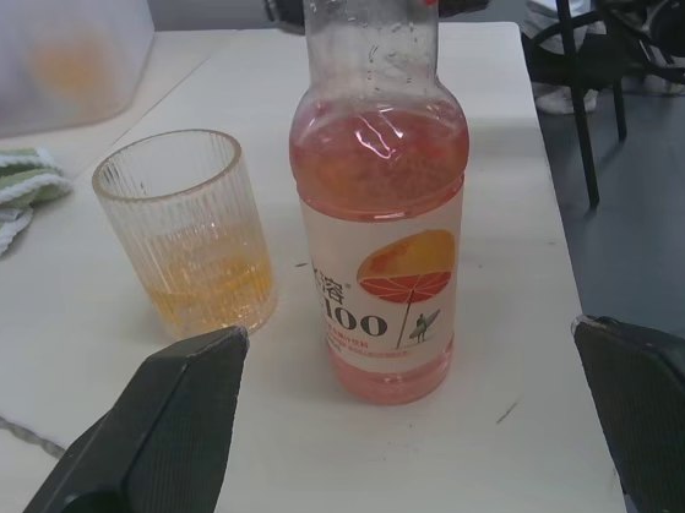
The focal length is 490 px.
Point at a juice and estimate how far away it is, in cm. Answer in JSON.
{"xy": [380, 152], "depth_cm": 15.4}
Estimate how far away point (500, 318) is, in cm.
26.2
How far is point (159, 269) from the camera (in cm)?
22.7
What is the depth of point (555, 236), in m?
0.308
